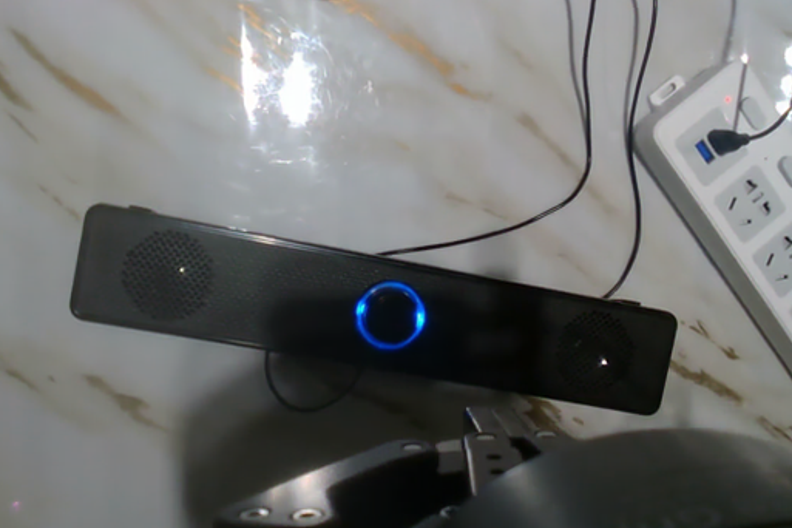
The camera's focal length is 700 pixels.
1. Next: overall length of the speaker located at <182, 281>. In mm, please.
Maybe 313 millimetres.
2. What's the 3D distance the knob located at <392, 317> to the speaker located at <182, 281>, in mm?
The distance is about 108 millimetres.
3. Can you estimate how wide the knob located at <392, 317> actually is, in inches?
Approximately 1.4 inches.
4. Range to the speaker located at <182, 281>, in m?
It's about 0.350 metres away.
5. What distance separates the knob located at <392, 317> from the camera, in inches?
Roughly 14.3 inches from the viewpoint.
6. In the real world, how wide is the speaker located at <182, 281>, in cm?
Looks like 5.8 centimetres.
